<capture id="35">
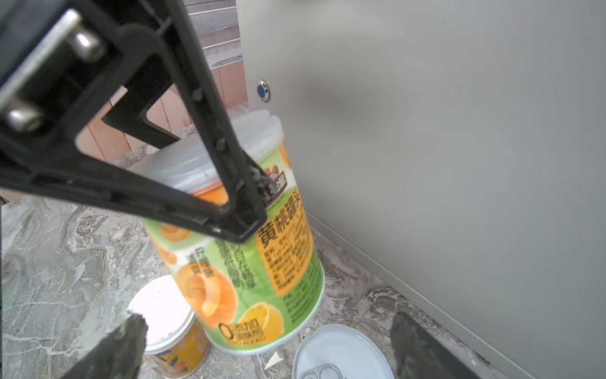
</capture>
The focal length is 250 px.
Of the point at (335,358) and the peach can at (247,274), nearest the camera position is the peach can at (247,274).
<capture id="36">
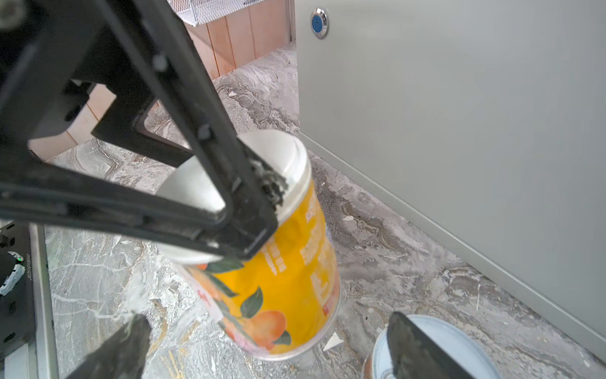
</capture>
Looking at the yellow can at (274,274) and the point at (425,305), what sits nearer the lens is the yellow can at (274,274).
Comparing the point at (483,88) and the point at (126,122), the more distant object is the point at (483,88).
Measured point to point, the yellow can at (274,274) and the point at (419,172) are twenty-three centimetres apart.
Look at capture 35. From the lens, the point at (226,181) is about eight centimetres away.
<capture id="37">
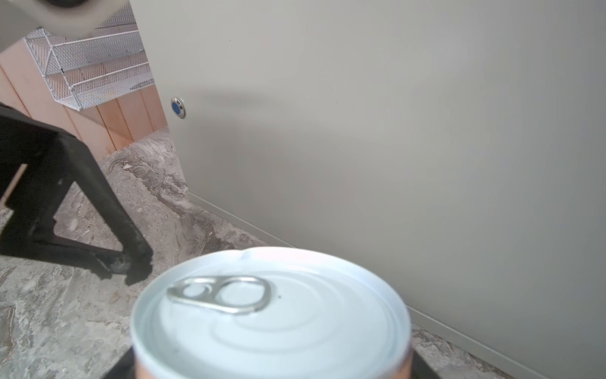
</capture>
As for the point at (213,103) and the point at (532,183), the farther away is the point at (213,103).
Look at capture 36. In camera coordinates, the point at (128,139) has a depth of eleven centimetres.
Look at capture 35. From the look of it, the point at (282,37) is twenty-seven centimetres from the camera.
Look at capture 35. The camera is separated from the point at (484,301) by twenty-five centimetres.
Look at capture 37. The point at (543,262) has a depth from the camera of twenty centimetres.
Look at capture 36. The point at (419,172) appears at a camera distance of twenty-seven centimetres.
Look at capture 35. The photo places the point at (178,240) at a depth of nine centimetres.
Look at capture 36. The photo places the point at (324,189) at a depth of thirty-five centimetres.
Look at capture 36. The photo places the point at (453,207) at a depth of twenty-seven centimetres.
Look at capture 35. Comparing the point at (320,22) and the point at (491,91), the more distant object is the point at (320,22).
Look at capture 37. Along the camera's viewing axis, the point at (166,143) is sixty-one centimetres out.
